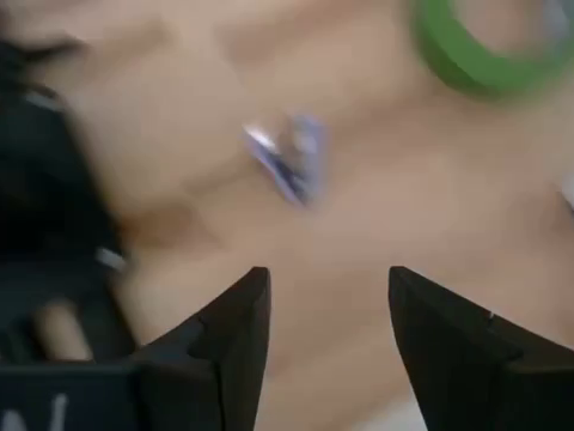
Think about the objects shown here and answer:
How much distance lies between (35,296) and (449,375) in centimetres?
24.6

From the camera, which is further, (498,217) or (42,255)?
(498,217)

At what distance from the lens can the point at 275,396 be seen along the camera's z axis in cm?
26.3

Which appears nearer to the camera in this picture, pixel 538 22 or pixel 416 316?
pixel 416 316

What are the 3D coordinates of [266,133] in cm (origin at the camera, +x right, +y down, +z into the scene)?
(-1.4, -5.6, 26.7)

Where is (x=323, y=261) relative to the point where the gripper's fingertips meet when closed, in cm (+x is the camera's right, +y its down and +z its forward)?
(1.2, 1.2, 15.7)

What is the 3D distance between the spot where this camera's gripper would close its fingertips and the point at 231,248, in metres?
0.16

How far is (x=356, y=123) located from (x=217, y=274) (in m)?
0.14

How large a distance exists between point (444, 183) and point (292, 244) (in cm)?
11.5

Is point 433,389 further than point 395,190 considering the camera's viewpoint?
No

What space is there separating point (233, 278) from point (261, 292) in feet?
0.59

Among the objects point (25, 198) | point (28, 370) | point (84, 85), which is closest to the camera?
point (28, 370)

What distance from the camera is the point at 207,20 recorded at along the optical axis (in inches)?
10.52

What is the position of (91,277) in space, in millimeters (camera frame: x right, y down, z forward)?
(-121, 38, 242)

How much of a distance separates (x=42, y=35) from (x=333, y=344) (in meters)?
0.29

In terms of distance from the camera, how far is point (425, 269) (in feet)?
0.88

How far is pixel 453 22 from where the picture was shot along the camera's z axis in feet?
0.81

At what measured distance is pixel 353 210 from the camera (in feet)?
0.88

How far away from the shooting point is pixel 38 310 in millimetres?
240

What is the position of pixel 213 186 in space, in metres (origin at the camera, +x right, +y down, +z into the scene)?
(-0.050, -0.020, 0.265)

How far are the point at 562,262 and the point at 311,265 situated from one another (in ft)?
0.60

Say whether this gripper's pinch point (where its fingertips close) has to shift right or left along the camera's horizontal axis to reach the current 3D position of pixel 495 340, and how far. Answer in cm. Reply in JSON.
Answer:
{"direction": "right", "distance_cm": 2.2}

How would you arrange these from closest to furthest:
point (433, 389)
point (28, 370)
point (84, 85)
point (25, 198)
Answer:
point (28, 370), point (433, 389), point (25, 198), point (84, 85)

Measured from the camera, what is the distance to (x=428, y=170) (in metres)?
0.27

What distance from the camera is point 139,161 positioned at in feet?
0.86

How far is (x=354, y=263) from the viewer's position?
0.876ft

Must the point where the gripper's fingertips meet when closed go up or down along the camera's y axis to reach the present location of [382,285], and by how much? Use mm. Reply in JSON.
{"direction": "down", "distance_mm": 29}
